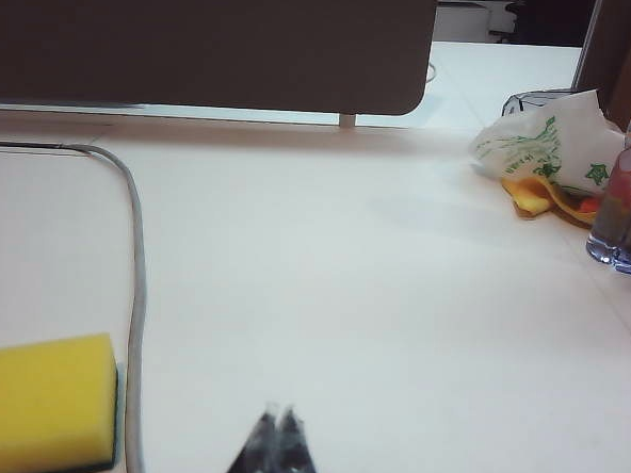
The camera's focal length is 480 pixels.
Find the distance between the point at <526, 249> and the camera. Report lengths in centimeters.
40.8 centimeters

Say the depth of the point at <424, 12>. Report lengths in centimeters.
55.6 centimeters

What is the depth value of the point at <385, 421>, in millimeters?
264 millimeters

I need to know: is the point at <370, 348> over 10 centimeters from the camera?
yes

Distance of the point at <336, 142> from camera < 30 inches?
yes

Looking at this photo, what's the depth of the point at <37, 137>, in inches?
24.9 inches

